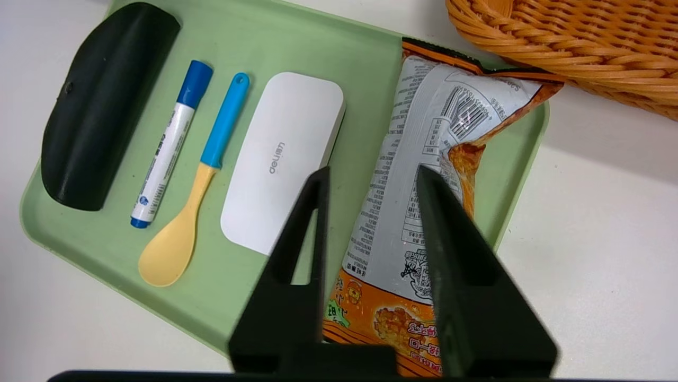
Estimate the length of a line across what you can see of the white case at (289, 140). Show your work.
True span ≈ 12.9 cm
Edges: (250, 249), (312, 77)
Apparent span = √((312 − 250)² + (249 − 77)²) = 183 px
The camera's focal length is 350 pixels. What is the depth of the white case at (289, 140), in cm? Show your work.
Depth = focal length × true span ÷ apparent span = 350 × 12.9 ÷ 183 = 24.7 cm
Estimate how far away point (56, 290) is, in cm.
29.7
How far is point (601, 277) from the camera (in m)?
0.22
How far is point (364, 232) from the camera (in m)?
0.20
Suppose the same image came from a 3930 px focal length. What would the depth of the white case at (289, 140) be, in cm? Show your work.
Depth = focal length × true span ÷ apparent span = 3930 × 12.9 ÷ 183 = 277.0 cm
